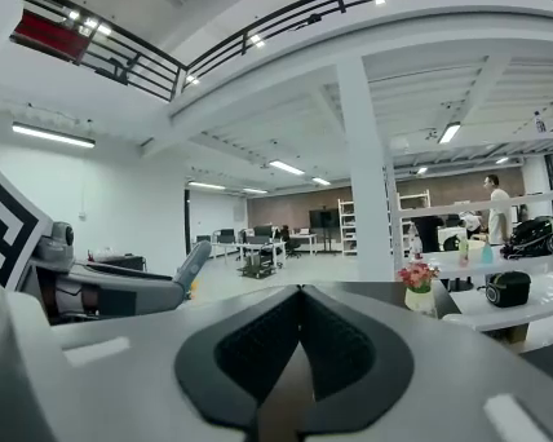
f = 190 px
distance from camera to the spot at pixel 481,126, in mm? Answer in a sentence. The spot at pixel 481,126 appears at a camera distance of 2111mm.
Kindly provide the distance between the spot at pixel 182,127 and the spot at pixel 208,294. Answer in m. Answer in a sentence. distance from the spot at pixel 182,127 to the spot at pixel 208,294 is roughly 2.982m
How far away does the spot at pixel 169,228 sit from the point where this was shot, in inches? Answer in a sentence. From where the picture was taken, the spot at pixel 169,228 is about 143.2in away.
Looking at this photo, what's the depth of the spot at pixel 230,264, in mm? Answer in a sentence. Measured from the camera, the spot at pixel 230,264 is 6058mm away.
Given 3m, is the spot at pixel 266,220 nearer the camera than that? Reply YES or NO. NO.
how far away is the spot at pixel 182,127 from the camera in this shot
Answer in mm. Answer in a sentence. The spot at pixel 182,127 is at a depth of 2155mm.
